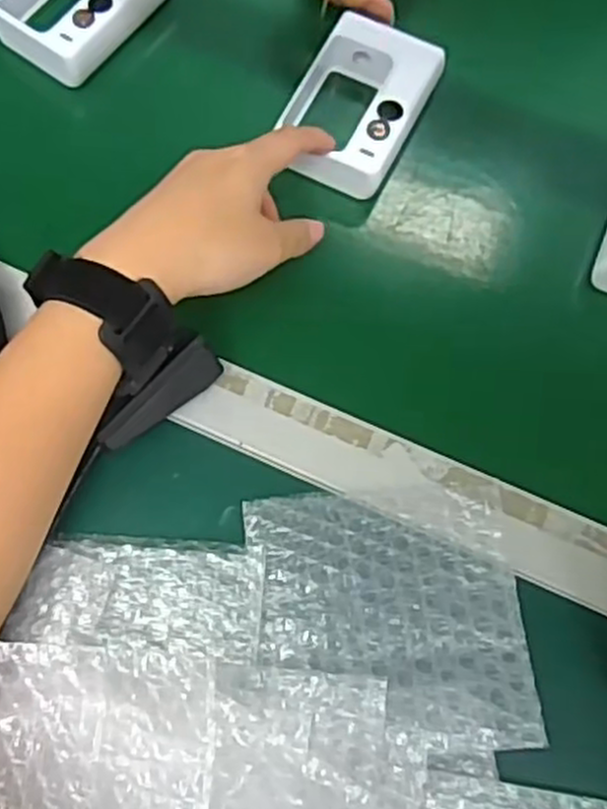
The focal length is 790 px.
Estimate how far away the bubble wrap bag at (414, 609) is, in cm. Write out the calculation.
Opposite edges: (244, 508), (544, 746)
Physical size: about 17.8 cm
Apparent size = sqrt((544 - 244)^2 + (746 - 508)^2) = 383 px
Distance from the camera = focal length * physical size / apparent size = 790 * 17.8 / 383 = 36.7 cm
